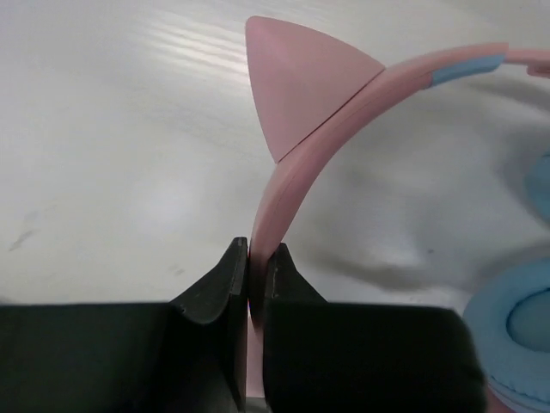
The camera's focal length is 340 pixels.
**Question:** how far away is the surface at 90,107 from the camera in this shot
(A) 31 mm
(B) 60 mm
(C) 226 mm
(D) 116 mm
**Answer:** C

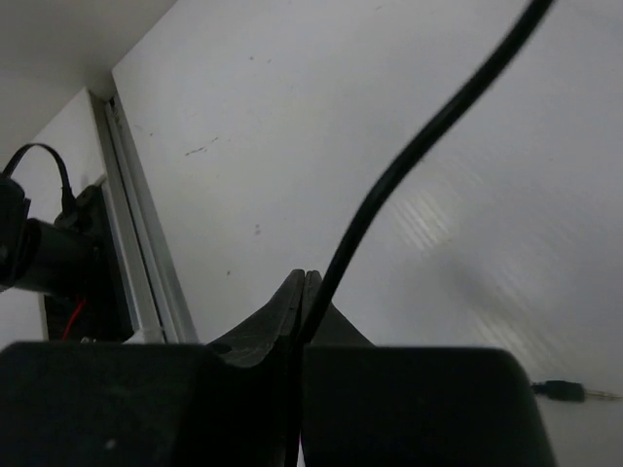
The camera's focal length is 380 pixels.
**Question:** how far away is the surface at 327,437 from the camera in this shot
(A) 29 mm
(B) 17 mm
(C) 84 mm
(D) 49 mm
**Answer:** A

